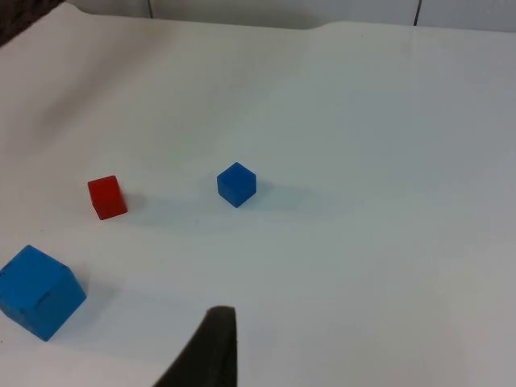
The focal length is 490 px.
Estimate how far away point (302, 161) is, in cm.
54.3
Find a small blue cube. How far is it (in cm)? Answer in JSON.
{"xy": [235, 184], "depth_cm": 48.7}
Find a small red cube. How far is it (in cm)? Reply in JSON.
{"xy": [106, 196], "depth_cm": 48.2}
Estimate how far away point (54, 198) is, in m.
0.518
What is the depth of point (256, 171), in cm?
53.6
